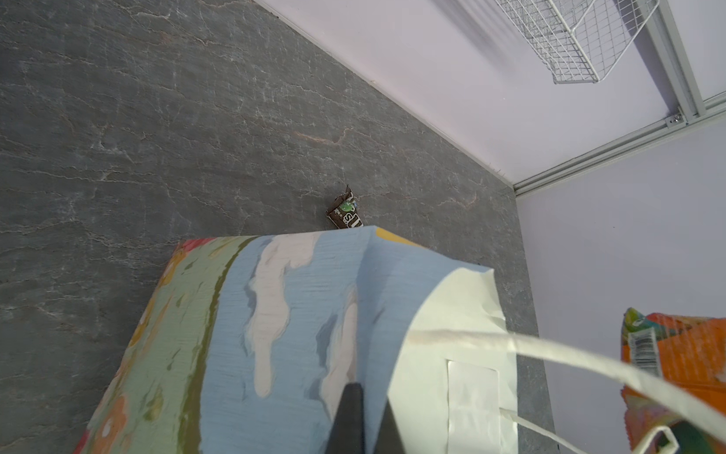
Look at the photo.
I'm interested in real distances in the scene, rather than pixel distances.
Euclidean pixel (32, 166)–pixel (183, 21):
9.7 inches
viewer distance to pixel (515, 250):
31.2 inches
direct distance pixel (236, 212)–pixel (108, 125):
5.7 inches
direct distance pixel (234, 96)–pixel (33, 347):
12.5 inches
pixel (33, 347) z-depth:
8.8 inches
